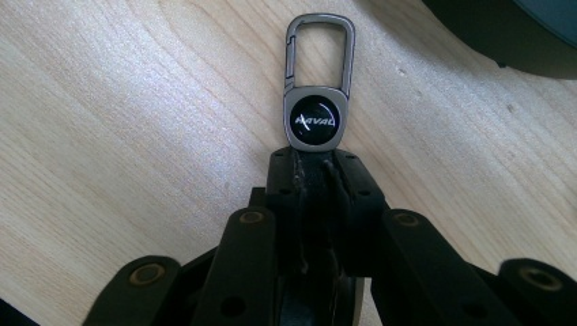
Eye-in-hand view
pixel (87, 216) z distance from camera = 4.5 in
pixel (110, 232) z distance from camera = 4.5 in
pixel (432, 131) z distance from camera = 4.1 in
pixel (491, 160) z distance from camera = 4.2 in
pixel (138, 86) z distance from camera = 4.0 in
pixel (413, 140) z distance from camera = 4.1 in
